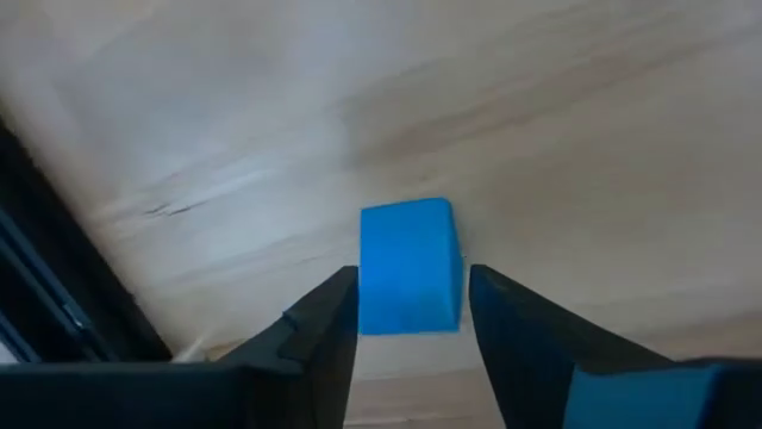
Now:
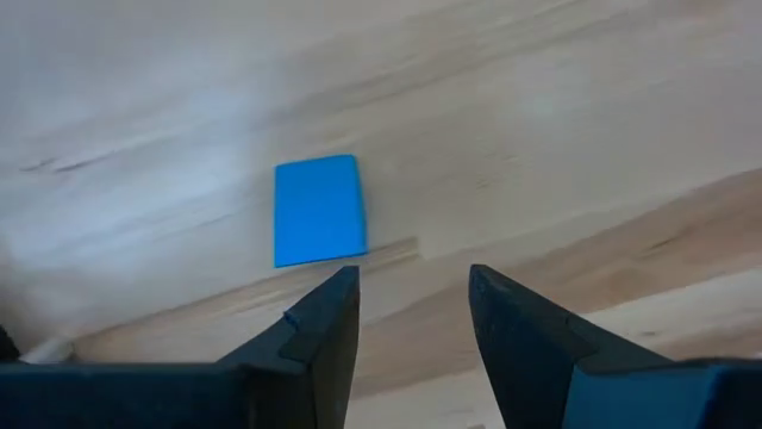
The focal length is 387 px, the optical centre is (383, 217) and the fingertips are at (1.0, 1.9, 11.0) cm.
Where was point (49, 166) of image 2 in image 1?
[166, 209]
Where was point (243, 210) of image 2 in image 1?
[337, 249]
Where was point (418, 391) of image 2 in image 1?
out of view
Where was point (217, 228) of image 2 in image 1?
[314, 265]
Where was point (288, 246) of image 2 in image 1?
[372, 304]
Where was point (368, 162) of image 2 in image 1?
[464, 205]
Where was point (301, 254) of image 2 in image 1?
[388, 322]
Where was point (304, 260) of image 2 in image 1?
[390, 329]
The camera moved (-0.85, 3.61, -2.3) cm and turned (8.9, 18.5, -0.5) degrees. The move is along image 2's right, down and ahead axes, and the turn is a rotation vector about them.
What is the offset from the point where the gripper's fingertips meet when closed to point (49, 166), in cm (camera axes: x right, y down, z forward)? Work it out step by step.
In image 1: (166, 209)
Lens distortion: small
With the camera's turn undone = (166, 209) rotated by (-8.9, -18.5, 0.5) degrees = (-48, 274)
Shift in y = 274 - 166 = 108 px
Pixels from centre = 274 - 217 = 57 px
Depth = (focal length * move down - pixels from centre * move ahead) / shift = (387 * 3.61 - 57 * (-2.3)) / 108 = (1397.07 - (-131.1)) / 108 = 1528.17 / 108 = 14.1 cm
Right of the camera = (x - centre x) * depth / focal length = (49 - 383) * 14.1 / 387 = -12.2 cm
Down from the camera = (y - centre y) * depth / focal length = (166 - 217) * 14.1 / 387 = -1.9 cm
From the fingertips = (right, down, depth) - fingertips = (-12.2, -1.9, 14.1) - (1.0, 1.9, 11.0) = (-13.2, -3.8, 3.1) cm
Between the fingers? no
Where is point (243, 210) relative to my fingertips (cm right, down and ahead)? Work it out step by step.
In image 1: (337, 249)
Lens distortion: small
With the camera's turn undone = (337, 249) rotated by (-8.9, -18.5, 0.5) degrees = (196, 317)
Shift in y = 317 - 210 = 107 px
Pixels from centre = 317 - 217 = 100 px
Depth = (focal length * move down - pixels from centre * move ahead) / shift = (387 * 3.61 - 100 * (-2.3)) / 107 = (1397.07 - (-230)) / 107 = 1627.07 / 107 = 15.2 cm
Right of the camera = (x - centre x) * depth / focal length = (243 - 383) * 15.2 / 387 = -5.5 cm
Down from the camera = (y - centre y) * depth / focal length = (210 - 217) * 15.2 / 387 = -0.3 cm
From the fingertips = (right, down, depth) - fingertips = (-5.5, -0.3, 15.2) - (1.0, 1.9, 11.0) = (-6.5, -2.2, 4.2) cm
Between the fingers? no
